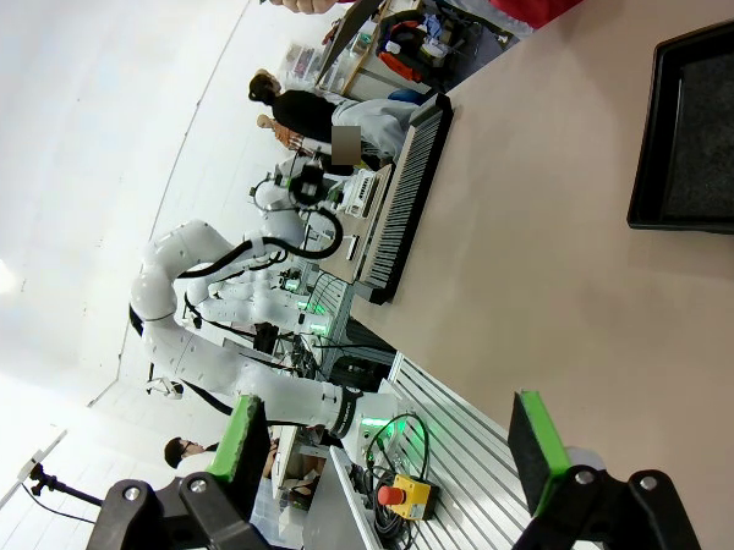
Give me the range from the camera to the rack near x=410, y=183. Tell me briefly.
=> 0.99 m from the camera.
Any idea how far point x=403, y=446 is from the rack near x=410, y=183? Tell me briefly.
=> The distance is about 0.61 m.
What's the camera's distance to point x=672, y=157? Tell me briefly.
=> 0.30 m, roughly.
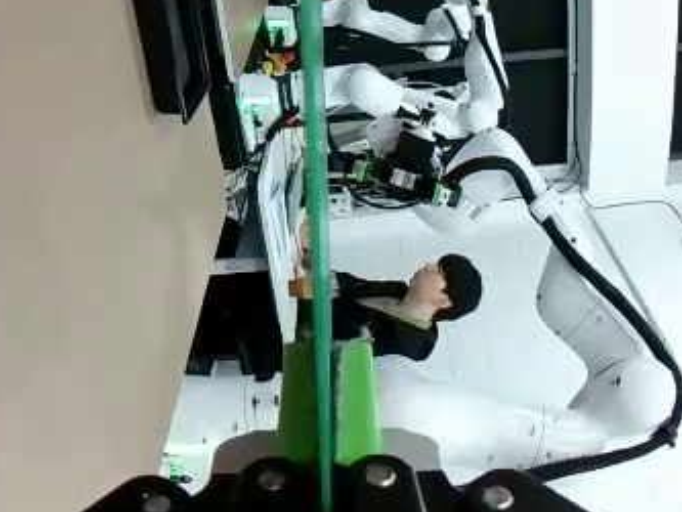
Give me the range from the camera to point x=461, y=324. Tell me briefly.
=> 4.25 m from the camera.
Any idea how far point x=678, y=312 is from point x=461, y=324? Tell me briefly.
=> The distance is about 1.27 m.
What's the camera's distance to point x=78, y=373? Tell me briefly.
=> 0.46 m, roughly.
